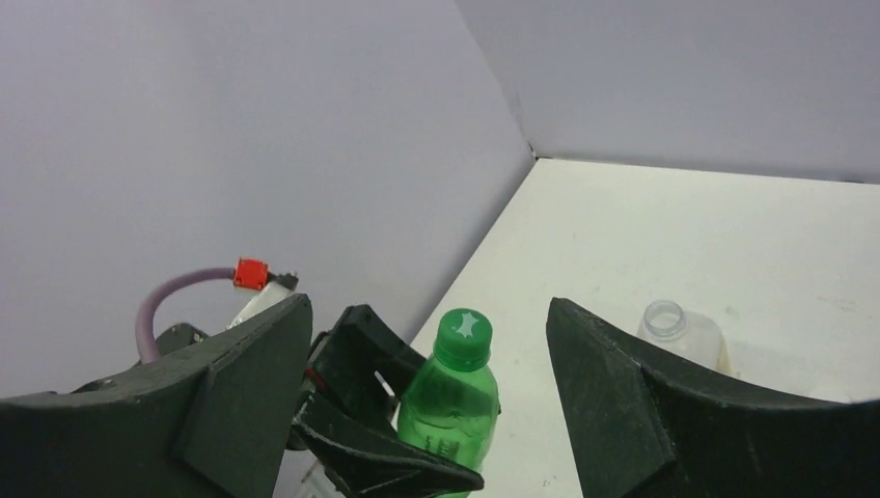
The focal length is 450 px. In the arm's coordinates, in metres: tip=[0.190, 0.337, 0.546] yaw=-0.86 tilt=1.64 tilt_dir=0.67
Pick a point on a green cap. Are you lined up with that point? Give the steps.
Green cap: pixel (463, 341)
Where the gripper would land if lowered vertically: below the image
Offset right in the image: about -0.028 m
Offset up in the image: about 0.040 m
Image right, in the arm's axes = (cos(yaw), sin(yaw)) = (cos(-0.86), sin(-0.86)) = (0.652, -0.758)
Image up, in the arm's axes = (-sin(yaw), cos(yaw)) = (0.758, 0.652)
Move = offset right * image right + offset up * image up = -0.028 * (0.652, -0.758) + 0.040 * (0.758, 0.652) = (0.012, 0.047) m
Goal = tip + move = (0.190, 0.337) + (0.012, 0.047) = (0.202, 0.384) m
Length of the move = sqrt(0.012^2 + 0.047^2) = 0.049 m
Lined up (within 0.02 m)? 0.049 >= 0.02, so no
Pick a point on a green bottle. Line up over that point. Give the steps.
Green bottle: pixel (450, 407)
Where the gripper would land if lowered vertically: below the image
Offset right in the image: about -0.054 m
Offset up in the image: about 0.023 m
Image right, in the arm's axes = (cos(yaw), sin(yaw)) = (cos(-0.86), sin(-0.86)) = (0.652, -0.758)
Image up, in the arm's axes = (-sin(yaw), cos(yaw)) = (0.758, 0.652)
Move = offset right * image right + offset up * image up = -0.054 * (0.652, -0.758) + 0.023 * (0.758, 0.652) = (-0.018, 0.056) m
Goal = tip + move = (0.190, 0.337) + (-0.018, 0.056) = (0.172, 0.393) m
Length of the move = sqrt((-0.018)^2 + 0.056^2) = 0.059 m
Lined up to begin with (within 0.02 m)? 0.059 >= 0.02, so no
